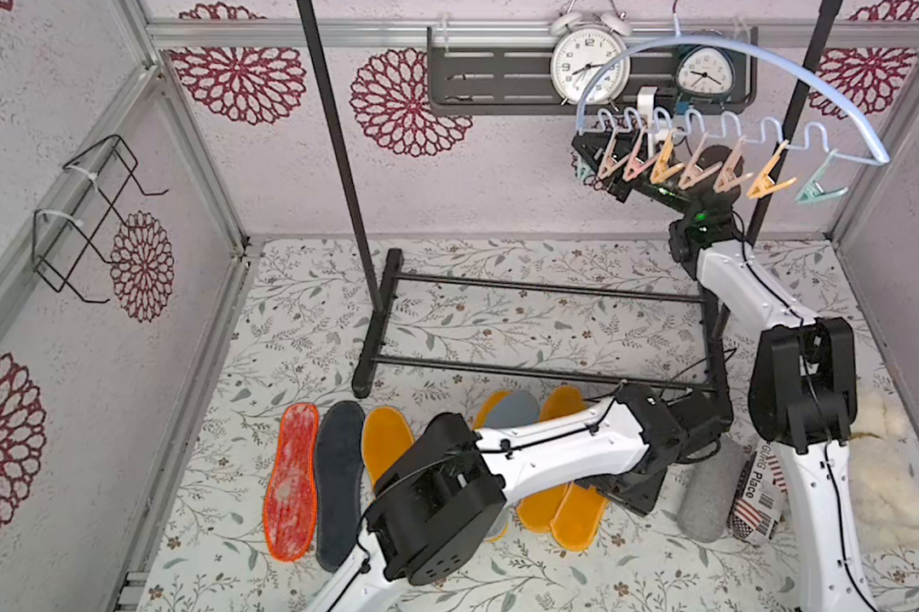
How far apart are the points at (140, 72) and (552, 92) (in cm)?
61.6
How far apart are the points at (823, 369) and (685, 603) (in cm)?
36.1
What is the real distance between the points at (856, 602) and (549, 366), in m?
0.528
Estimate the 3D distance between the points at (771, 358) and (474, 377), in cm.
51.6
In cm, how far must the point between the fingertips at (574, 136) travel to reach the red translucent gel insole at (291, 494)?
64.1
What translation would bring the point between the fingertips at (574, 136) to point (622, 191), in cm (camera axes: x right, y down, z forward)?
6.2, 8.0, -2.6
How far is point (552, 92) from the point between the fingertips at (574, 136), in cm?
11.1
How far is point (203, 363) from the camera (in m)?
1.104
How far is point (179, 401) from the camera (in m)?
1.065
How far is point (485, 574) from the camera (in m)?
0.843
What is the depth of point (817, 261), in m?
1.212
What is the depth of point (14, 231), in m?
0.719
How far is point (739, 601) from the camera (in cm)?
82.0
